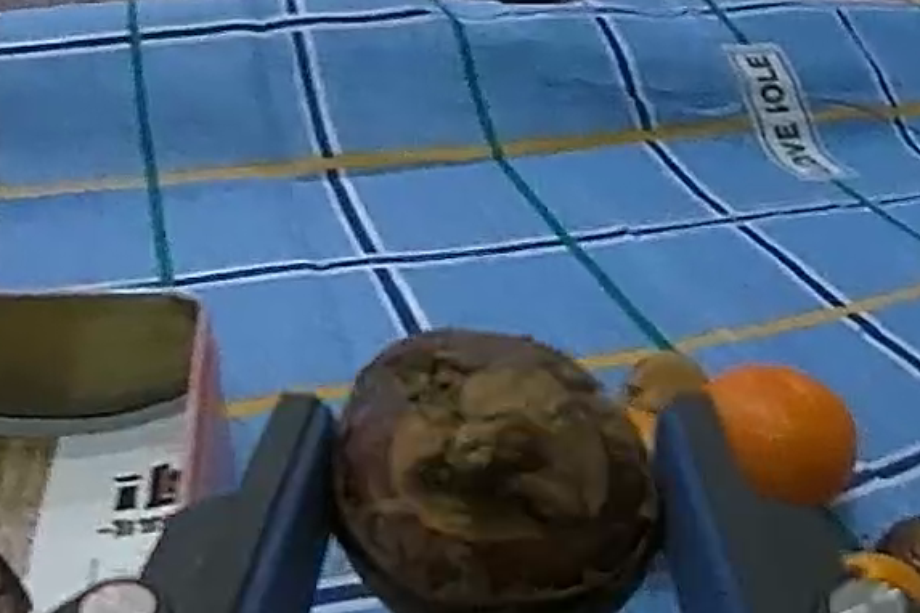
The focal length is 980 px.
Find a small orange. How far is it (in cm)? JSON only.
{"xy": [793, 440], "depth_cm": 23.4}
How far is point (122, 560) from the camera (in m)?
0.212
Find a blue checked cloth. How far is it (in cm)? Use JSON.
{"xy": [347, 166], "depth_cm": 42.2}
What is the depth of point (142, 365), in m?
0.255
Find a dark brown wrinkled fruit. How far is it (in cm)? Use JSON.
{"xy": [500, 506], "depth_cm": 10.1}
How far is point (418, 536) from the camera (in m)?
0.100
